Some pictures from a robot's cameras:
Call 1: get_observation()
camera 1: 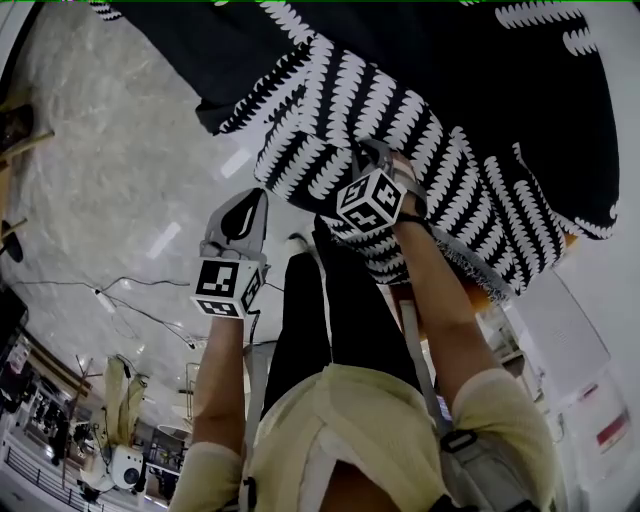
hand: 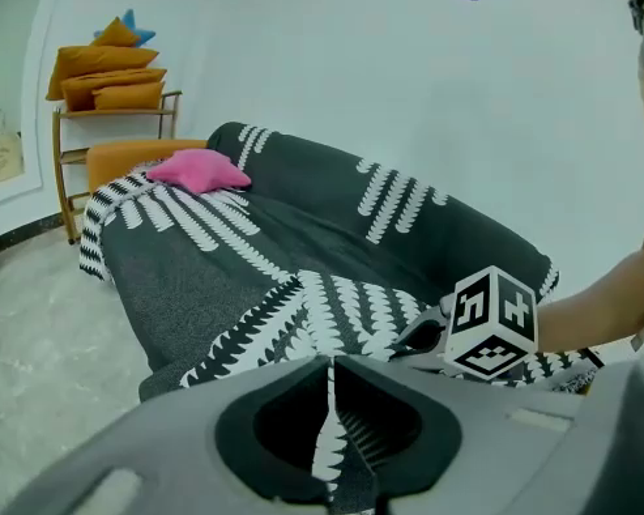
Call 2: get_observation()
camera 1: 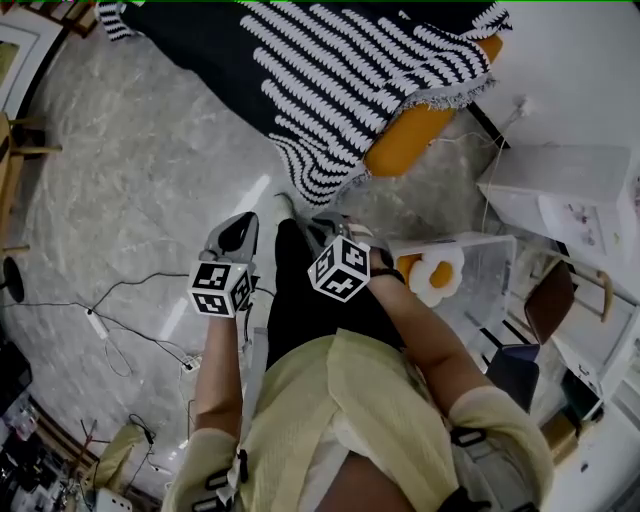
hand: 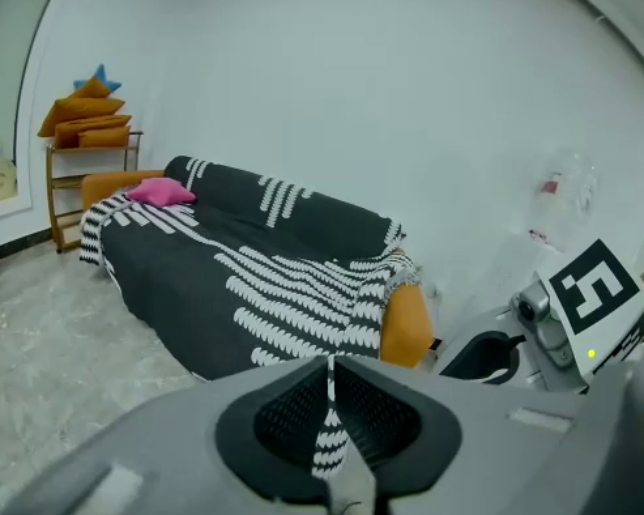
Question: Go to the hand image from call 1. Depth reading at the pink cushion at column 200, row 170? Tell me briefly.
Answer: That's 0.584 m.

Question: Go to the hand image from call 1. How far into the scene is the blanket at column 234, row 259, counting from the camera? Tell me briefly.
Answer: Somewhere near 0.401 m.

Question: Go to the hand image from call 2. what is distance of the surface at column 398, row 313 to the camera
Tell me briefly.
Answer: About 0.460 m.

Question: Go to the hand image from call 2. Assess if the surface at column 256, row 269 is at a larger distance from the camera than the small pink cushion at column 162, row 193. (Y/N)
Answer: N

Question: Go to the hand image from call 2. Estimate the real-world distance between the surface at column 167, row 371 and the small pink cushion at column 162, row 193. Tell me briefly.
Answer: Straight line: 0.861 m.

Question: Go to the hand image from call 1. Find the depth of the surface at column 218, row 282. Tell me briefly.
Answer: It's 0.336 m away.

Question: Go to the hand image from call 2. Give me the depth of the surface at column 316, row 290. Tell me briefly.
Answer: Looks like 0.609 m.

